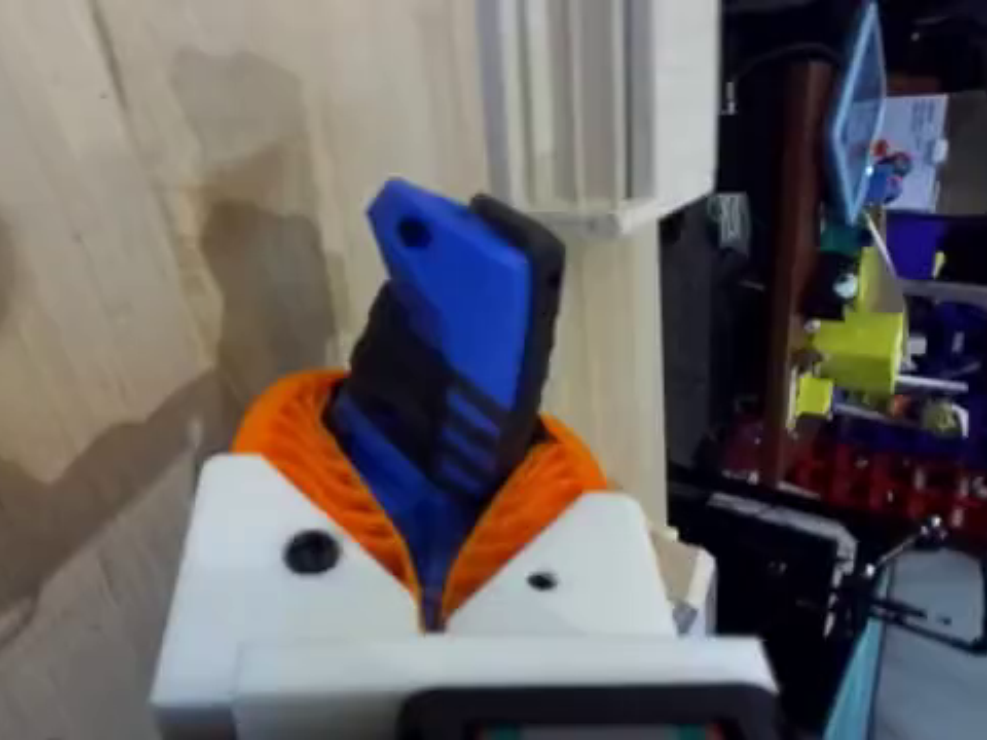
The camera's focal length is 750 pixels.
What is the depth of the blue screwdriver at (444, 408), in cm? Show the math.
Real size ≈ 4.7 cm
Opposite edges: (338, 388), (538, 427)
Apparent size = √((538 − 338)² + (427 − 388)²) = 204 px
Depth = focal length × real size ÷ apparent size = 750 × 4.7 ÷ 204 = 17.3 cm
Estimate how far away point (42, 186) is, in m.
0.17
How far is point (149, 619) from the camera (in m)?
0.20
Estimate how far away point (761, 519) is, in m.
2.12
